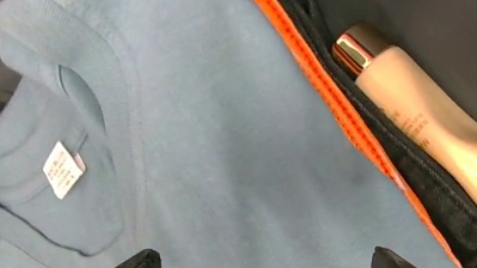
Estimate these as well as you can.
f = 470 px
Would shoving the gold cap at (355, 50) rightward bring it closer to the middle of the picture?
No.

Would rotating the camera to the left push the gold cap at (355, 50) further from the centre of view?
Yes.

